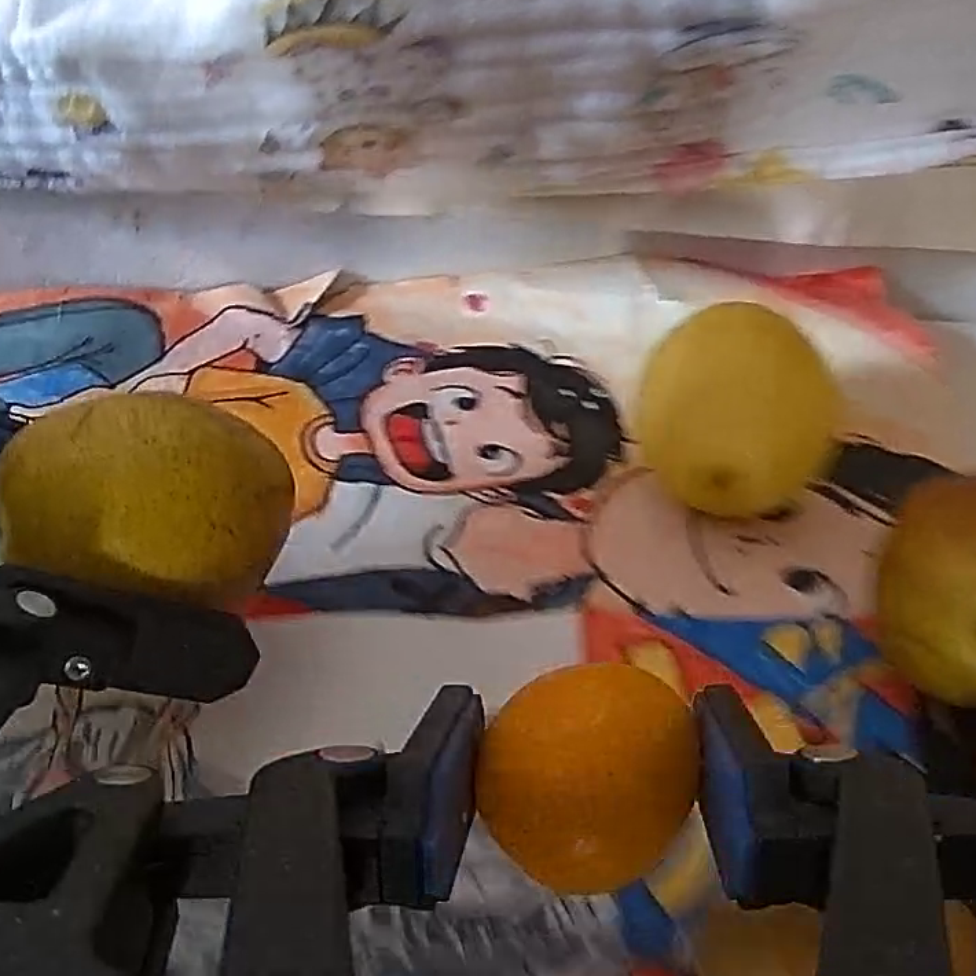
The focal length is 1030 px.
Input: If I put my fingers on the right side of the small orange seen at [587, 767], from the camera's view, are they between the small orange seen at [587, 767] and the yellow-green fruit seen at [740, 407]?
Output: yes
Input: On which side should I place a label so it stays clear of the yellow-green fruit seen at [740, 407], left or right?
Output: left
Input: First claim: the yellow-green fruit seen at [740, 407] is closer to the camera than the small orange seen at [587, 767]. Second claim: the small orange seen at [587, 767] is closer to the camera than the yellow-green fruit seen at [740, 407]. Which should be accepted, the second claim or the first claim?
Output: the second claim
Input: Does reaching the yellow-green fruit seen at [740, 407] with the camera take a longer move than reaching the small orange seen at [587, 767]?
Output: yes
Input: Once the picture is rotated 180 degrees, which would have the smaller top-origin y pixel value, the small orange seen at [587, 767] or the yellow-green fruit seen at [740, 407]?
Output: the small orange
